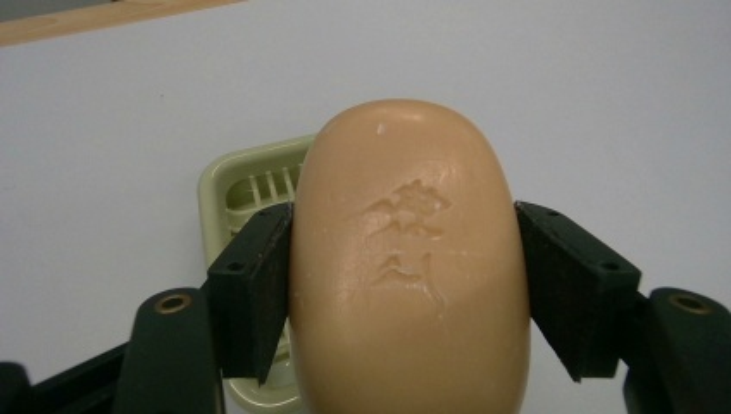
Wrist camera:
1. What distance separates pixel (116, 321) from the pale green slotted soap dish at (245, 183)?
about 0.088 meters
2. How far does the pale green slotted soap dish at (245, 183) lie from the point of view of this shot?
about 0.194 meters
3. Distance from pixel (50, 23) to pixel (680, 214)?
about 0.458 meters
